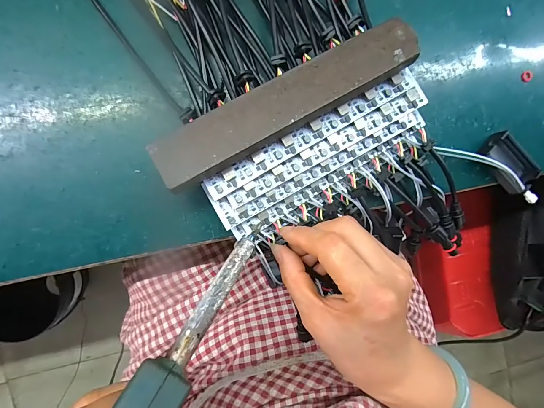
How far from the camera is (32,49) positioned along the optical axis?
0.719ft

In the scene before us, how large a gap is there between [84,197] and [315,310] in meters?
0.187

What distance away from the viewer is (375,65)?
0.689 ft

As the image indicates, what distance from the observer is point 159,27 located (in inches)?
8.98

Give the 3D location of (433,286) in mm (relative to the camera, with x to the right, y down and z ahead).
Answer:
(301, 154, 563)

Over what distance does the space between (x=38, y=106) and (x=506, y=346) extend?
5.028ft

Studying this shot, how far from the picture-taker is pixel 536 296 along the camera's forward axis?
1.729ft

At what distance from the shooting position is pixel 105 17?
0.225 meters

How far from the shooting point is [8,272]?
0.222 metres

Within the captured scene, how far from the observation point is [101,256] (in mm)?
231

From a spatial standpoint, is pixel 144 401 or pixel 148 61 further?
pixel 148 61

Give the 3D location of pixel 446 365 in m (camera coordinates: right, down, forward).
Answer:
(0.137, 0.127, 0.238)

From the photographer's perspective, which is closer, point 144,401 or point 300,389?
point 144,401

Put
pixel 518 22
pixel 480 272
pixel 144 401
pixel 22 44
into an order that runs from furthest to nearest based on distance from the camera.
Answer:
pixel 480 272 > pixel 518 22 > pixel 22 44 > pixel 144 401

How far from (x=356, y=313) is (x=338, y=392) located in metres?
0.125

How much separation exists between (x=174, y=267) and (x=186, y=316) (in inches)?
2.02

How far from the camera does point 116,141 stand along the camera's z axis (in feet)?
0.753

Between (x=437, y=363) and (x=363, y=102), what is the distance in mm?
209

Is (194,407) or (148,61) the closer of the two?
(148,61)

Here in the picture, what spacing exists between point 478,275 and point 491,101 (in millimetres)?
392

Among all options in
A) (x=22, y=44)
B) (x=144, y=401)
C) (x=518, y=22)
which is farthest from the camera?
(x=518, y=22)

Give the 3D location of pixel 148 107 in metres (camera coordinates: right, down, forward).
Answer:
(-0.096, -0.074, 0.234)

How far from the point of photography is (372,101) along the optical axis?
0.229 metres
